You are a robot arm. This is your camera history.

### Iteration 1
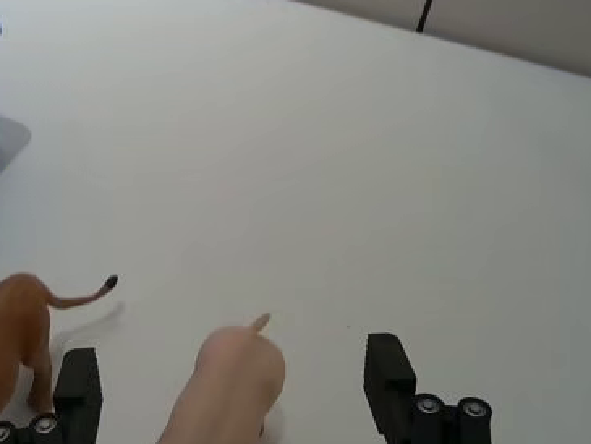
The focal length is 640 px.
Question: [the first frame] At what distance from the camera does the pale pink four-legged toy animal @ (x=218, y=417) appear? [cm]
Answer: 18.5cm.

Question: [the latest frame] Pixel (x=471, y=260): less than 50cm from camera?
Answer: Yes.


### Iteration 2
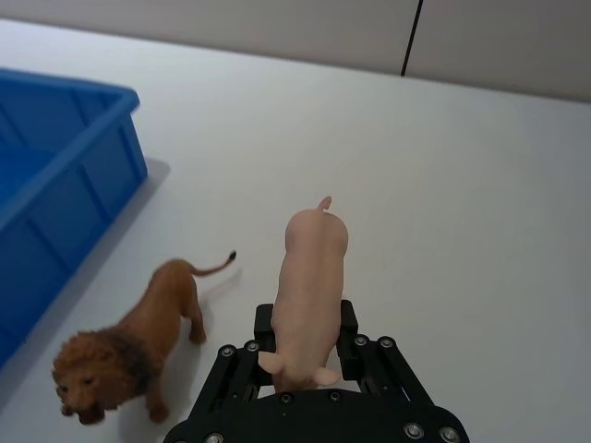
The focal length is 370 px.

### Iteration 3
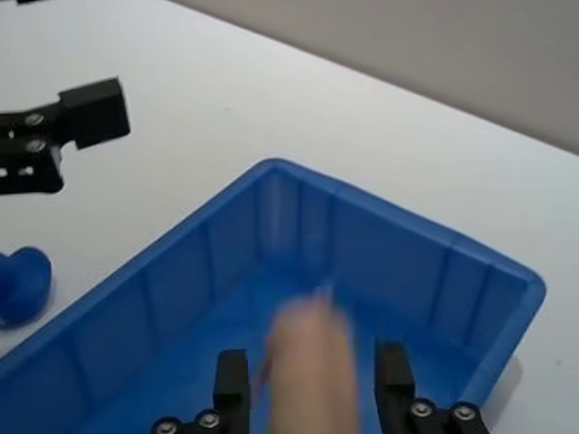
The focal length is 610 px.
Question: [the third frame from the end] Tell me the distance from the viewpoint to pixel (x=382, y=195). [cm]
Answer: 34.9cm.

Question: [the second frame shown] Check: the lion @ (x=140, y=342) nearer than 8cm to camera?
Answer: No.

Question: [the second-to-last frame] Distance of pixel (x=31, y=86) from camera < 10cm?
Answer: No.

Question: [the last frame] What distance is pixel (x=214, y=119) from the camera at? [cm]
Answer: 54.3cm.

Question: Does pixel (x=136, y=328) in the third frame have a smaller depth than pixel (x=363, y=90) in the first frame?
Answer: Yes.

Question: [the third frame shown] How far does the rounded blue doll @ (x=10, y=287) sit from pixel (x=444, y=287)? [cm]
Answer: 24.8cm.

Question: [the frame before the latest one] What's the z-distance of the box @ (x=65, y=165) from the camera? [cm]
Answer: 20.4cm.

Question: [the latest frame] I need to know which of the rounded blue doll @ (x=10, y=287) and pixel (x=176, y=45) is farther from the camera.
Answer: Pixel (x=176, y=45).

